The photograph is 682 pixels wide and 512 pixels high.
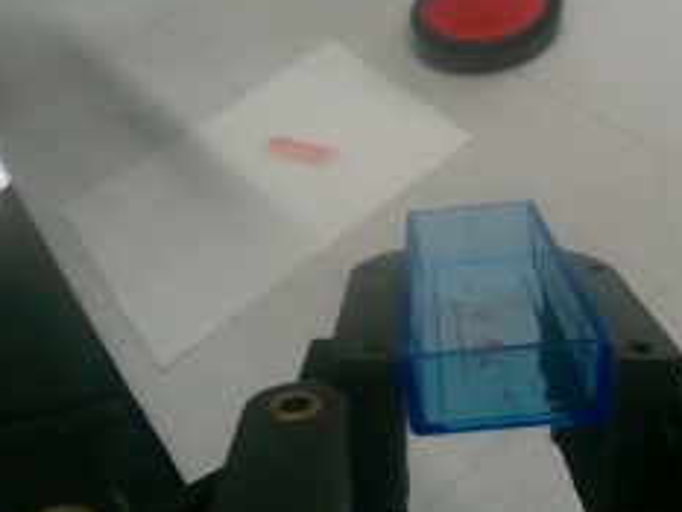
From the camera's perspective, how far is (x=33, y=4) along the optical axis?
415 mm

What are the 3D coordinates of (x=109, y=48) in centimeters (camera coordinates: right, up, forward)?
(-12.4, 11.3, 36.5)

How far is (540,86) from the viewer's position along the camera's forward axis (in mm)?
261

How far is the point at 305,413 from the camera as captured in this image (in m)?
0.071

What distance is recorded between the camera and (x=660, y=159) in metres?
0.223

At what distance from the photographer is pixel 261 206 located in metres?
0.265

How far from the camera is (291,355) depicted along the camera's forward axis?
0.722 feet

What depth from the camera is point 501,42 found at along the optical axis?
10.43 inches

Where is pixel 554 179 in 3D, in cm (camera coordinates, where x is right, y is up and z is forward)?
(8.0, 2.9, 23.1)

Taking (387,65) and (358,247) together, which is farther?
(387,65)

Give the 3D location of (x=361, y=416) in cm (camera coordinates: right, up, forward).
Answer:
(0.3, -2.0, 7.8)

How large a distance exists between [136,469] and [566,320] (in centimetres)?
17.4

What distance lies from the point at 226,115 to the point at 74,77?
0.348 feet

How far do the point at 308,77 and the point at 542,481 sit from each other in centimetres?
21.1

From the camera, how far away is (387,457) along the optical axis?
0.255 feet

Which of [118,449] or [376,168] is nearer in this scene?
[118,449]

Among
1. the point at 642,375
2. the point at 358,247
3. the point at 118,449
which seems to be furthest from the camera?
the point at 358,247

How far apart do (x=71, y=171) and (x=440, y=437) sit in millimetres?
217

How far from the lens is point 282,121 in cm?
29.2

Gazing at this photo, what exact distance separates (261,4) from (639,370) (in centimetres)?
32.8

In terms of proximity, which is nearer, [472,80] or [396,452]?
[396,452]

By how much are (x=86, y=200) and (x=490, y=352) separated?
259 mm

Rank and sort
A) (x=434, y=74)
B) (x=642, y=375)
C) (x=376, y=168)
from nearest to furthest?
1. (x=642, y=375)
2. (x=376, y=168)
3. (x=434, y=74)
